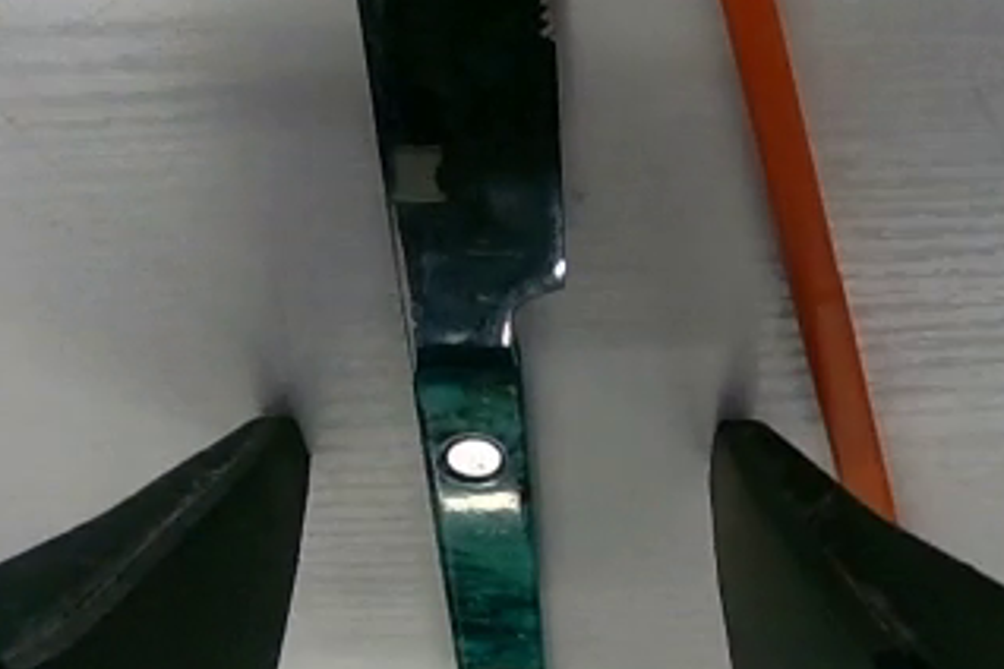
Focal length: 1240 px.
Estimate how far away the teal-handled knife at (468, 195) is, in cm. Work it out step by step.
Real span ≈ 1.7 cm
Edges: (385, 207), (560, 183)
Span in the image = √((560 − 385)² + (207 − 183)²) = 177 px
Distance from the camera = focal length × real span ÷ span in the image = 1240 × 1.7 ÷ 177 = 11.9 cm
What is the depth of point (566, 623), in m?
0.171
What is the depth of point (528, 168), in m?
0.120
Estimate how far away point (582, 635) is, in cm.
17.3
